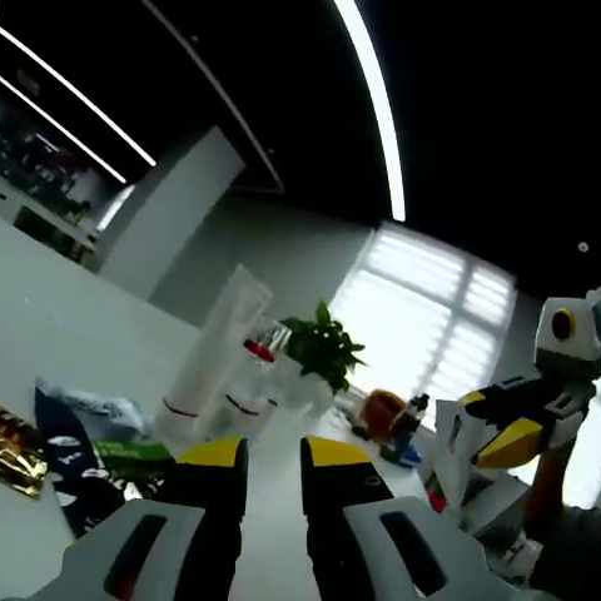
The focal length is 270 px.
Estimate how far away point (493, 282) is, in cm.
193.4
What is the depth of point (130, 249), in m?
2.372
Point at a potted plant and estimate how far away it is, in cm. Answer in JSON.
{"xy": [321, 344], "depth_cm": 96.5}
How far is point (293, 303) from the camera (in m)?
2.678
